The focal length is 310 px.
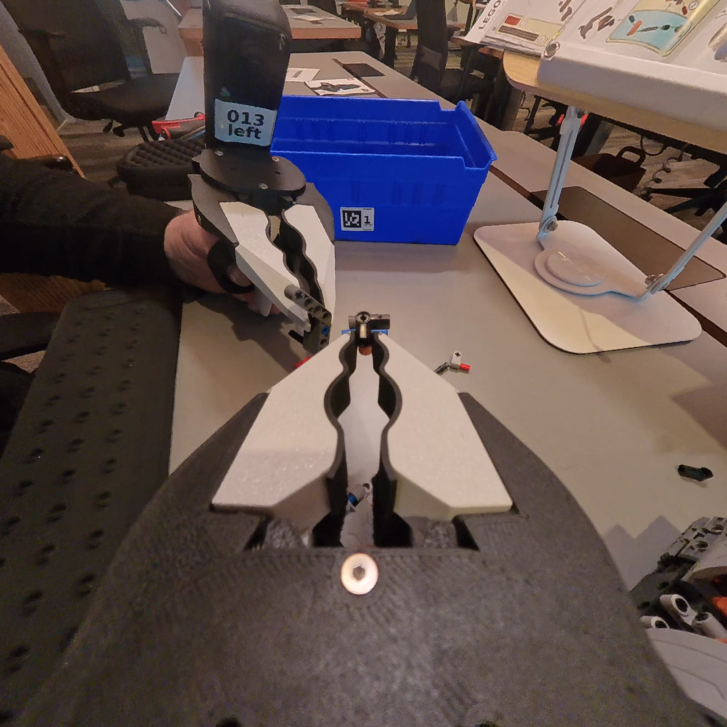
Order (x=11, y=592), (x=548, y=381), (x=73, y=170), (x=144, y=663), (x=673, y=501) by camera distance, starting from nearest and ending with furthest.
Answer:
(x=144, y=663) → (x=11, y=592) → (x=673, y=501) → (x=548, y=381) → (x=73, y=170)

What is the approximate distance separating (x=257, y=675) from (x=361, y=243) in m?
0.406

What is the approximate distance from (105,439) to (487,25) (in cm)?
51.1

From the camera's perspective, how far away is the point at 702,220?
1883 millimetres

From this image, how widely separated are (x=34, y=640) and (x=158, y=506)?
17.3cm

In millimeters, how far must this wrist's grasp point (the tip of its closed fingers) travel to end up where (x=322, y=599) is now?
118

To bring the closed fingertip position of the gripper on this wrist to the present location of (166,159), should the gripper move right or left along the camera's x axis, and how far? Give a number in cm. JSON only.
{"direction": "left", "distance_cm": 28.8}

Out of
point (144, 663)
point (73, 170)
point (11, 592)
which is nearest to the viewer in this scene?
point (144, 663)

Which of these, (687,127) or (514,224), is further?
(514,224)

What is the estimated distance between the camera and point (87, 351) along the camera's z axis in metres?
0.251

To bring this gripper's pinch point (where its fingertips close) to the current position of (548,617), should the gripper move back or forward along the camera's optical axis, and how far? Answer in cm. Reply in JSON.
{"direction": "back", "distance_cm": 10.8}

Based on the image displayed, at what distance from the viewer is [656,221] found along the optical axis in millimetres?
441

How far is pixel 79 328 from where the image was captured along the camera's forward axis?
0.878 feet

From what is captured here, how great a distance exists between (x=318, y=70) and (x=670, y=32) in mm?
1290

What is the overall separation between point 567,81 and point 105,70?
104.20 inches

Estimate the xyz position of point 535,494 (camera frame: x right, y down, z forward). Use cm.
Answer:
(3.7, 2.8, 6.6)

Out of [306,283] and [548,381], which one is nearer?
[306,283]

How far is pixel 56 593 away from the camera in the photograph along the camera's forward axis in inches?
6.13

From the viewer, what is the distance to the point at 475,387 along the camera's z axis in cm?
26.2

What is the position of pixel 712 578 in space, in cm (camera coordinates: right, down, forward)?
(16.9, 10.4, 14.8)

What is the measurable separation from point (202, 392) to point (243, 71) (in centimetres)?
21.8

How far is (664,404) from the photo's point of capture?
0.832 feet

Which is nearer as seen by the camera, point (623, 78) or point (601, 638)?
point (601, 638)

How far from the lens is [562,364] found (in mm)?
278

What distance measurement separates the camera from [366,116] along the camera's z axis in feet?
1.466

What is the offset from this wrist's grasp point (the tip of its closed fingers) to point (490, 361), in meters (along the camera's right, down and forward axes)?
(0.115, 0.013, 0.127)

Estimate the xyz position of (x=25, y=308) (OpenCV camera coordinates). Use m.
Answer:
(-0.621, -0.102, 0.561)
